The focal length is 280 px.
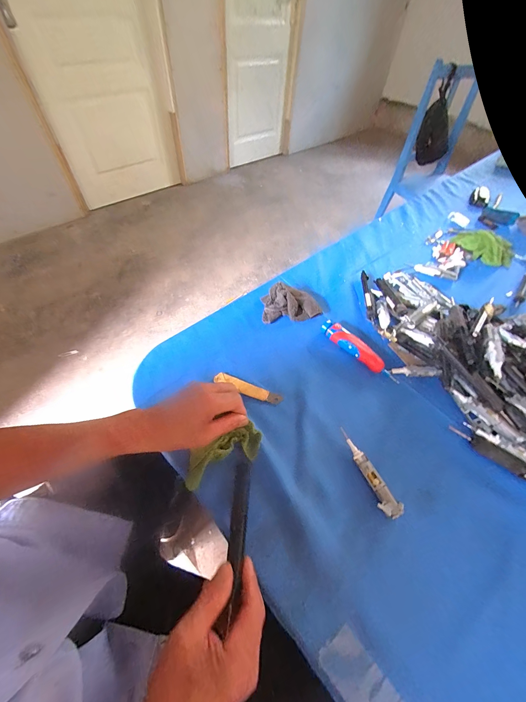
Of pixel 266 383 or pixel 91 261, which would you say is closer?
pixel 266 383

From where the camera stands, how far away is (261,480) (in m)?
0.359

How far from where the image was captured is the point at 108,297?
58.12 inches

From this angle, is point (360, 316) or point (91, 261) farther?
point (91, 261)

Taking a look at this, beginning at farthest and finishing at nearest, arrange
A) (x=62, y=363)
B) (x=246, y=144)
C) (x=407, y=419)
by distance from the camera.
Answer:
(x=246, y=144) → (x=62, y=363) → (x=407, y=419)

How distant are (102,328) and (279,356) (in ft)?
3.809

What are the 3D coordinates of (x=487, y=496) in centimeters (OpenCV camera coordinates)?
(29.7, 19.3, 36.7)

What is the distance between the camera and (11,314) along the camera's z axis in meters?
1.389

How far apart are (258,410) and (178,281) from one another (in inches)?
50.96

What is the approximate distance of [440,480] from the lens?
0.383 metres

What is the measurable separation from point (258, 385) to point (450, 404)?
312 millimetres

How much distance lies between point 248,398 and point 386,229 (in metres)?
0.643

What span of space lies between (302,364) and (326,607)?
1.044ft

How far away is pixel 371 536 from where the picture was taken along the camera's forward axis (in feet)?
1.113

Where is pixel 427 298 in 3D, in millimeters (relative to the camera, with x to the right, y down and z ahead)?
(347, -110, 584)

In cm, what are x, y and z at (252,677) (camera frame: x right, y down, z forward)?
(-0.9, 28.5, 24.2)

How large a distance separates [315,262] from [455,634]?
63.4 cm

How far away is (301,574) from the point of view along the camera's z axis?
314 mm

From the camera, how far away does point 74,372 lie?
1154 mm

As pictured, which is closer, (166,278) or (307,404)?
(307,404)

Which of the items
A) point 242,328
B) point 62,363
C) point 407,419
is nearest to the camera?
point 407,419

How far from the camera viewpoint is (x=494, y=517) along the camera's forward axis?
351 millimetres

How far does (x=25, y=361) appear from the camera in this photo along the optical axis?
1.217 meters
